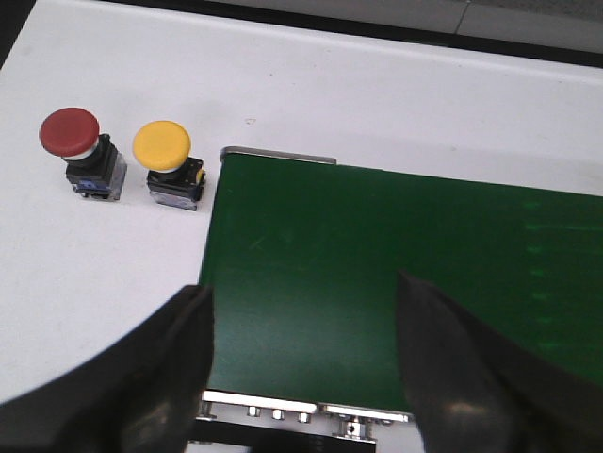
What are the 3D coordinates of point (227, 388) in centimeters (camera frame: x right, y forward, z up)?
(-4.1, 25.6, -10.1)

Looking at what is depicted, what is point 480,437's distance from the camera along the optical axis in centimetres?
7.6

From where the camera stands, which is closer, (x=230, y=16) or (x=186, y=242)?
(x=186, y=242)

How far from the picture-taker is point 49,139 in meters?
0.312

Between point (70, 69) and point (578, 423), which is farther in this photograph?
point (70, 69)

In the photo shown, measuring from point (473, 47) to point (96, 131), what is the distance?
1.192ft

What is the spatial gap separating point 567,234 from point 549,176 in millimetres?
113

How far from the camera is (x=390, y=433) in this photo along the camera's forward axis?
1.033 feet

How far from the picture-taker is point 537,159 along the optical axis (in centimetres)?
40.9

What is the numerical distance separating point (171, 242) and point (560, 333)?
27.5 centimetres

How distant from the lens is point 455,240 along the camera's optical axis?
0.988ft

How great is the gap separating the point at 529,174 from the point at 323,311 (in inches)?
9.47

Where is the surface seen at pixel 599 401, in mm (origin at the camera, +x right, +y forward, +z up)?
(43, 66, -28)

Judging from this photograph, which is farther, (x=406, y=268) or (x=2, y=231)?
(x=2, y=231)

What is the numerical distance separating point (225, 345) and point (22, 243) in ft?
0.664

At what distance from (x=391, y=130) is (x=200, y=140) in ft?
0.560

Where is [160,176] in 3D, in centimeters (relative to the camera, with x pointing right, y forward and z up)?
(-10.2, 33.3, 2.0)

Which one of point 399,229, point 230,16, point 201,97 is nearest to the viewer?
point 399,229

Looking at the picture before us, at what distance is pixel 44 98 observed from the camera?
1.368ft

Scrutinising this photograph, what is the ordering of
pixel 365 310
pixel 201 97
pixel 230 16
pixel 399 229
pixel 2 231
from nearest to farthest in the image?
pixel 365 310, pixel 399 229, pixel 2 231, pixel 201 97, pixel 230 16

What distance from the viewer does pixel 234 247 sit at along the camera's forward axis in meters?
0.292

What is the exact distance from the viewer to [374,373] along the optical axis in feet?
0.866

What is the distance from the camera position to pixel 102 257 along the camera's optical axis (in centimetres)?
35.8
